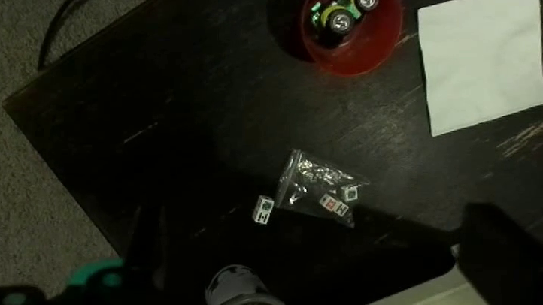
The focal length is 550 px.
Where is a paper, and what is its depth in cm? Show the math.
Pixel: (478, 28)
Edge pixels: (424, 65), (541, 50)
Span in the image = sqrt((541 - 424)^2 + (65 - 50)^2) = 118 px
True span ≈ 15.8 cm
Depth = focal length * true span / span in the image = 550 * 15.8 / 118 = 73.6 cm
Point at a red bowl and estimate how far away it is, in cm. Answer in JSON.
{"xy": [347, 59], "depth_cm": 66.9}
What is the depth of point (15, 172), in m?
1.092
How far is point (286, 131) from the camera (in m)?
0.690
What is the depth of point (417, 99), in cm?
70.5
